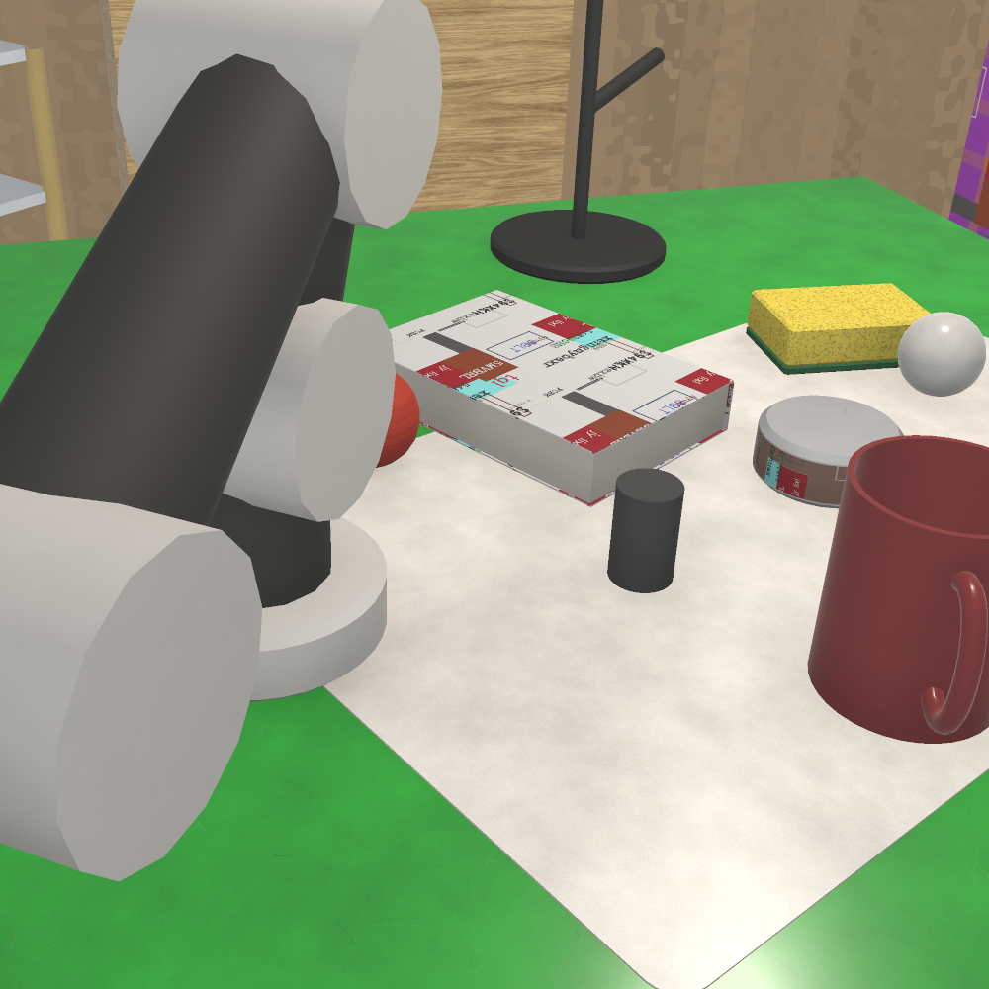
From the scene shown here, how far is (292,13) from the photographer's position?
1.641 feet

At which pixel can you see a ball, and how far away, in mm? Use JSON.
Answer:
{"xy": [942, 354], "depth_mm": 844}

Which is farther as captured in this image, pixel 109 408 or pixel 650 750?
pixel 650 750

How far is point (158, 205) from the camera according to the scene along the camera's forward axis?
0.43 metres

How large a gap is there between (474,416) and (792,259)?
44.8 cm

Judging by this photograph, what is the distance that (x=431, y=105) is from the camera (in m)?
0.56

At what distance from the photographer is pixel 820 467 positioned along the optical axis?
73.0 centimetres

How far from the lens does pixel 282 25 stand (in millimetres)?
498

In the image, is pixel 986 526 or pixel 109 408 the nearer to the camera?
pixel 109 408

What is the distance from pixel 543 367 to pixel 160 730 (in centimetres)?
50.8

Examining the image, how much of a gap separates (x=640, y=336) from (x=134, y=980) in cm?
62.2

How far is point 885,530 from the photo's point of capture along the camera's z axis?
0.54m

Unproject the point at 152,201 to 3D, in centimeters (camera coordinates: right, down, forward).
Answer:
(-11.6, -9.9, 43.7)

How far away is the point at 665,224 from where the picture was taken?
117.2 centimetres

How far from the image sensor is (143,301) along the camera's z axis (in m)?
0.40

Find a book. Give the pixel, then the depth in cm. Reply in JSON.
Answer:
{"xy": [556, 394], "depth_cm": 78.0}

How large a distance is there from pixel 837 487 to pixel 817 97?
2.85m

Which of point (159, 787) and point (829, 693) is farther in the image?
point (829, 693)

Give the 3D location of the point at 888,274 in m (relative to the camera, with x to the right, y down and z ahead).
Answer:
(0.331, -0.185, 1.082)
